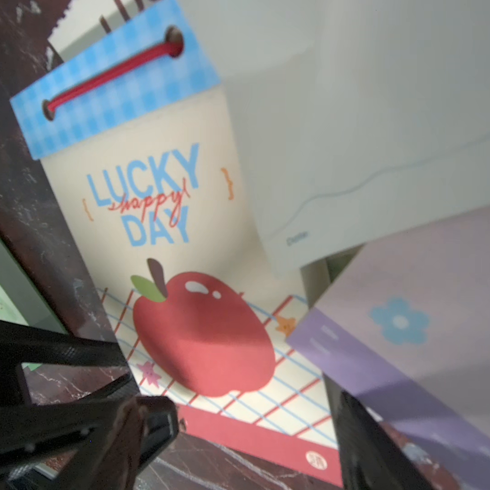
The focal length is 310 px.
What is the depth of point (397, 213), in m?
0.07
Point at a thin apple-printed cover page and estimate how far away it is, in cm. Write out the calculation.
Location: (204, 314)
Opposite edges: (130, 121), (272, 461)
Span in the image = √((272 - 130)² + (461 - 121)²) = 368 px
Actual span ≈ 12.5 cm
Depth = focal length · actual span / span in the image = 310 · 12.5 / 368 = 10.5 cm
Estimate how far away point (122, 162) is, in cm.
9.3
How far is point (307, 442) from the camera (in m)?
0.11
